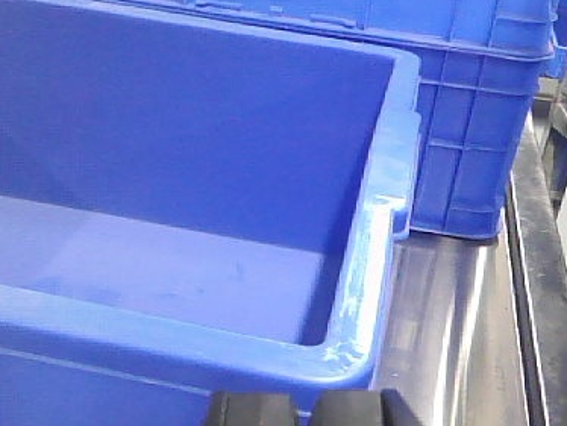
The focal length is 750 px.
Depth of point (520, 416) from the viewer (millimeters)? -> around 460 millimeters
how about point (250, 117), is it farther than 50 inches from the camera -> no
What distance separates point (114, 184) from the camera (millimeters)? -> around 610 millimeters
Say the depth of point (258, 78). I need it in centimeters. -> around 54.7 centimeters
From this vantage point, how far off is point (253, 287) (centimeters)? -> around 55.4 centimeters
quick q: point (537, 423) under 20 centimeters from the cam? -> no
